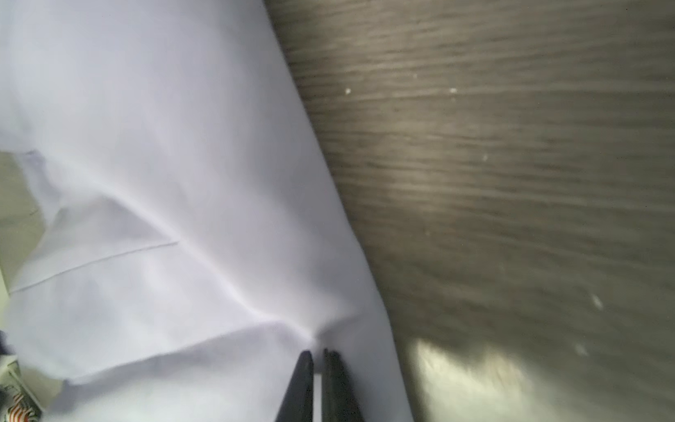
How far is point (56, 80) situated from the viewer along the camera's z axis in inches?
3.26

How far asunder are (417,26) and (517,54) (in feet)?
0.091

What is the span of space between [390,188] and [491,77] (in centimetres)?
4.0

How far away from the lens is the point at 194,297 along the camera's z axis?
0.103m

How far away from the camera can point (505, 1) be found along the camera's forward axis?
0.072 m

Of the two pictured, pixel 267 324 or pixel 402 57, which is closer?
pixel 402 57

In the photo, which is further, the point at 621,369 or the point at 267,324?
the point at 267,324

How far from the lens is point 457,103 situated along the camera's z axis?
0.266 ft

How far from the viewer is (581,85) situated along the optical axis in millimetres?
69

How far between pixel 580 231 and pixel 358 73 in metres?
0.076

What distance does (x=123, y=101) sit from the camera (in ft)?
0.259

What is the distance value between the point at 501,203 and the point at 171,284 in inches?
4.57

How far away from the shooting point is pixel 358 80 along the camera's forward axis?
9.1 cm

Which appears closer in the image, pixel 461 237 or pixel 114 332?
pixel 461 237

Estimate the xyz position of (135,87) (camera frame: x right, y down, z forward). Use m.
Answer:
(-0.059, -0.034, 0.077)

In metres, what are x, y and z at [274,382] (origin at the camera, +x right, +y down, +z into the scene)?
(-0.026, 0.065, 0.112)

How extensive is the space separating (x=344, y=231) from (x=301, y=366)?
0.043 metres

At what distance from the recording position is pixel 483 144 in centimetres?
8.1

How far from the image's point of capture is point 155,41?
7.4cm

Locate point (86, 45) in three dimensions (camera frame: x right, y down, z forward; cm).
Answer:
(-7.4, -4.6, 7.7)

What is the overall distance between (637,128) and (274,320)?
117 mm
